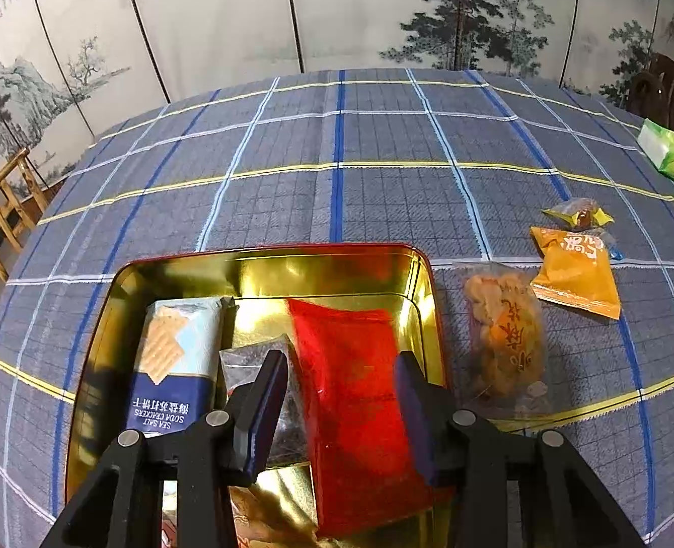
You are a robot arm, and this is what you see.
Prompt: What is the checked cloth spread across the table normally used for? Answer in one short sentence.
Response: It is used to cover and protect a table.

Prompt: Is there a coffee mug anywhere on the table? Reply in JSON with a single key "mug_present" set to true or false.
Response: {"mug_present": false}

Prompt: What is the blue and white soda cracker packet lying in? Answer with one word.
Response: Tin

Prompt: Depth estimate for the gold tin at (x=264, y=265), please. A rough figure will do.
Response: The gold tin at (x=264, y=265) sits about 158 mm away.

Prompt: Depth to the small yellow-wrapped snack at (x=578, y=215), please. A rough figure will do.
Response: 181 mm.

